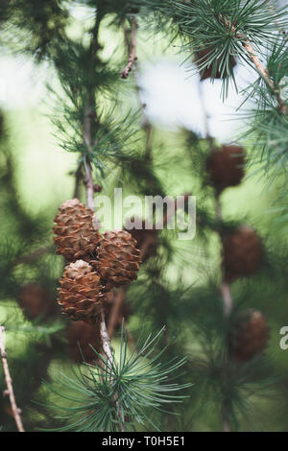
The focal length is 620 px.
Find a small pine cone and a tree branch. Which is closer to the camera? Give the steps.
Small pine cone: pixel (81, 292), depth ≈ 29.8 cm
Tree branch: pixel (91, 201), depth ≈ 33.9 cm
Compare the depths: 29.8 < 33.9
Closer to the camera: small pine cone
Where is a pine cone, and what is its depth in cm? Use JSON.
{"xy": [76, 231], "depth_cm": 31.5}
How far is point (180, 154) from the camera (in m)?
0.451
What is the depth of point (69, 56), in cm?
38.3
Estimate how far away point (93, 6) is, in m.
0.408
